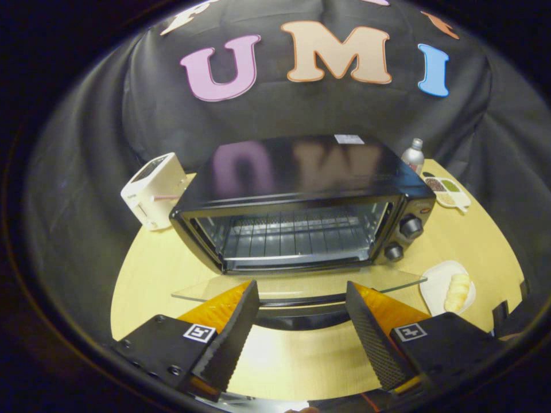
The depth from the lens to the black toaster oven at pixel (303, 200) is 0.198 metres.
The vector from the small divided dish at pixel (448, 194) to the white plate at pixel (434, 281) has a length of 0.357 metres.
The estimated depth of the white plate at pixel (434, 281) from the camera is 0.239 metres.
